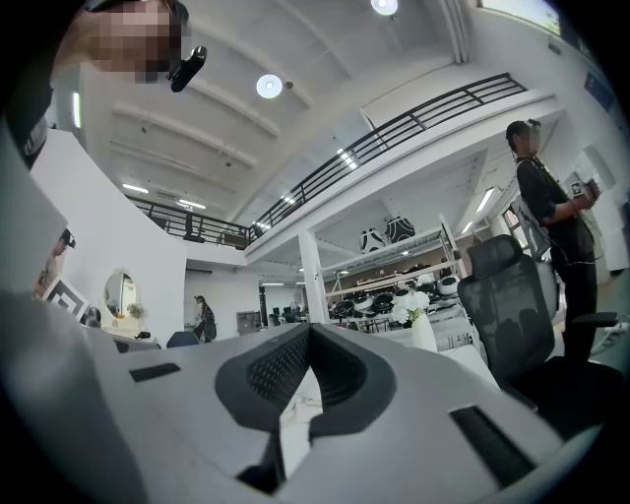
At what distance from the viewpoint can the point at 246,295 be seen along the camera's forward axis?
16.401 ft

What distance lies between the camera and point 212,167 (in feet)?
15.418

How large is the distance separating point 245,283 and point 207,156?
16.260 feet

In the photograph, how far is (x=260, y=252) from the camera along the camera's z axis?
368.2 cm

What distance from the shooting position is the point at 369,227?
3.544m

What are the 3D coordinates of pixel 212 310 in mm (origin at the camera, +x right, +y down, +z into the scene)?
(-3185, 1890, 3953)

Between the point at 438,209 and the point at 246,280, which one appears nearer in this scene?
the point at 438,209

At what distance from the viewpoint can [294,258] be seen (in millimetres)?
4959

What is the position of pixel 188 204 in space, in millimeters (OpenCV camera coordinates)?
(-5640, -2096, 5375)

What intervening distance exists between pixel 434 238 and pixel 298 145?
388.3cm

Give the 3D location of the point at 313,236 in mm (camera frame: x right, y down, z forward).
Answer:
(2, -262, 2791)

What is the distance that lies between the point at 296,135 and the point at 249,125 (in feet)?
5.736

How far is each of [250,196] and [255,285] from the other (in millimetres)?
3355

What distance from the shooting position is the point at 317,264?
8.482ft

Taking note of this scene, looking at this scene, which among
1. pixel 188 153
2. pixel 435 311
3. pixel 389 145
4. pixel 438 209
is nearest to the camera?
pixel 435 311

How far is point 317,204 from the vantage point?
97.77 inches

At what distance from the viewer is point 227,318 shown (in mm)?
4223

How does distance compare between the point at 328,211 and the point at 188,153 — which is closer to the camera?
the point at 328,211

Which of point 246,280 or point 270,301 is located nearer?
point 246,280

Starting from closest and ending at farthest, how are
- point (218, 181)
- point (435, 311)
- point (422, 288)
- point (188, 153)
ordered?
1. point (422, 288)
2. point (435, 311)
3. point (188, 153)
4. point (218, 181)

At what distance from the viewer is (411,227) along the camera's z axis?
1.729m

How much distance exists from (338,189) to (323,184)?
3.238ft

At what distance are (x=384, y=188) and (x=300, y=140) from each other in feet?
10.020
